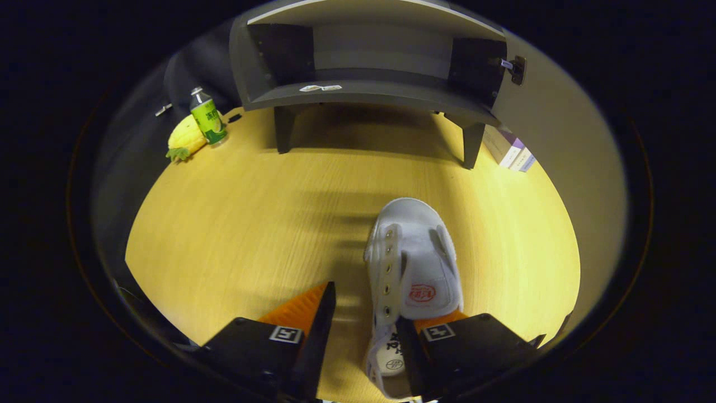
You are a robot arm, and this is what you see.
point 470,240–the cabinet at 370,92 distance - 10.0 inches
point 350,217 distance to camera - 9.3 inches
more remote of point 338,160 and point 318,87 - point 338,160
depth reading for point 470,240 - 8.4 inches
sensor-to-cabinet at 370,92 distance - 7.2 inches
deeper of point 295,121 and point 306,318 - point 295,121
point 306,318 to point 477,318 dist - 3.8 inches
